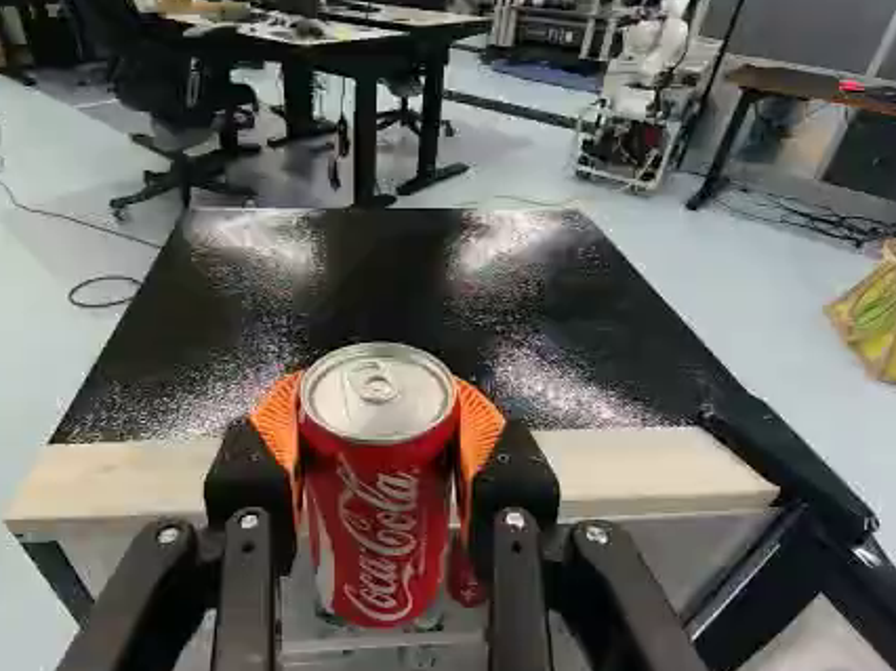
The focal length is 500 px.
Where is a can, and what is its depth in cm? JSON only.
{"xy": [375, 400], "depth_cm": 16.4}
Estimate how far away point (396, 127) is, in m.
3.57
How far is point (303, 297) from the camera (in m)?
0.43
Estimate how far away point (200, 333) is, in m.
0.39
